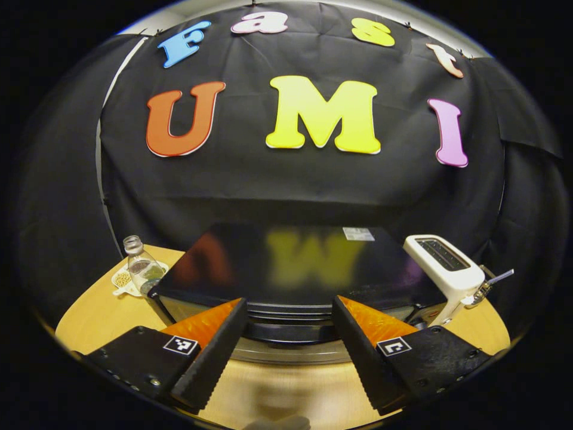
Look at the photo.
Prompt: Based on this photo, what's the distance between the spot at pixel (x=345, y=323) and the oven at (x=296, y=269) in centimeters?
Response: Approx. 9.6 centimeters

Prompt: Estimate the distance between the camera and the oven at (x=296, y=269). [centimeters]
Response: Approx. 19.1 centimeters

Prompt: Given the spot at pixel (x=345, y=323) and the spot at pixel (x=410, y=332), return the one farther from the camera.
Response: The spot at pixel (x=345, y=323)

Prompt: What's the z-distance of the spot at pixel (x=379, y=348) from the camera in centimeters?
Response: Approx. 5.8 centimeters

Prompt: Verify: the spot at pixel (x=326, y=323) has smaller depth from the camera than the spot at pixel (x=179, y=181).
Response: Yes

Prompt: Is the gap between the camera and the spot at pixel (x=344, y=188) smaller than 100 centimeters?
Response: Yes

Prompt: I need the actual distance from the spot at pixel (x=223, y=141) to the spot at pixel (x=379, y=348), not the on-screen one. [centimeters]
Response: Approx. 57.7 centimeters

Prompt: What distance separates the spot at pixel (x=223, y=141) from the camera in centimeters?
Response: Approx. 49.2 centimeters

